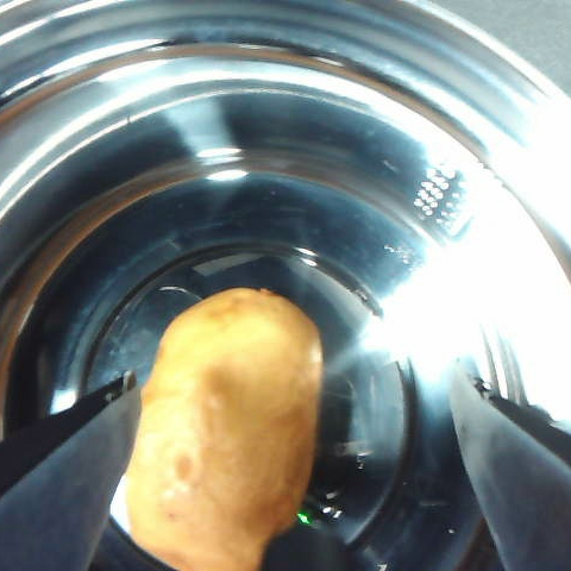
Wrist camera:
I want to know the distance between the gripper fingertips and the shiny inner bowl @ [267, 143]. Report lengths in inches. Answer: My estimate: 3.8 in.
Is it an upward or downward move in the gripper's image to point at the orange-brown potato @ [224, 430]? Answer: Down in the wrist-cam view.
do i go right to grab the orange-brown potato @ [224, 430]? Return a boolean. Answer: false
